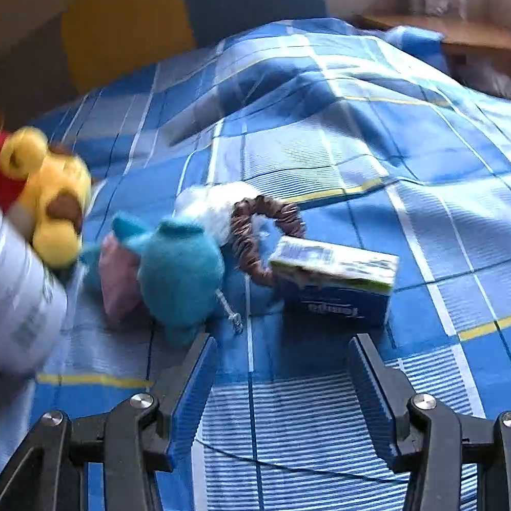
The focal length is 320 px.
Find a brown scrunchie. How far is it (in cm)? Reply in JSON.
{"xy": [284, 213], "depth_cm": 22.5}
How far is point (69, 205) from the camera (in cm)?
26.5
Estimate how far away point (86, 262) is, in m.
0.243
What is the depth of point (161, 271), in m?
0.188
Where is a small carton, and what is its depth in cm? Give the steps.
Position in the image: (324, 278)
Edge pixels: (271, 268), (391, 292)
Span in pixels = sqrt((391 - 271)^2 + (292 - 268)^2) = 122 px
Actual span ≈ 7.0 cm
Depth = focal length * actual span / span in pixels = 320 * 7.0 / 122 = 18.4 cm
